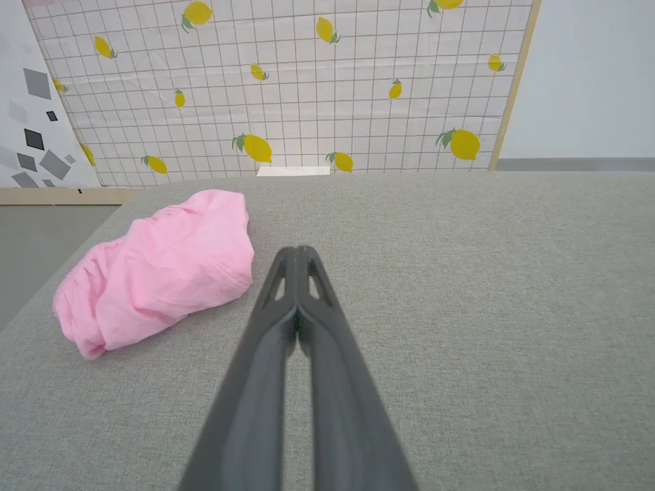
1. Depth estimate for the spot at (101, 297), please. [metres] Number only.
0.226
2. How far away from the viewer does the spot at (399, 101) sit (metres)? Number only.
0.885
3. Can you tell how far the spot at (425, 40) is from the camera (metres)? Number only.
0.798
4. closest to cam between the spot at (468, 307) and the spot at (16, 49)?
spot at (468, 307)
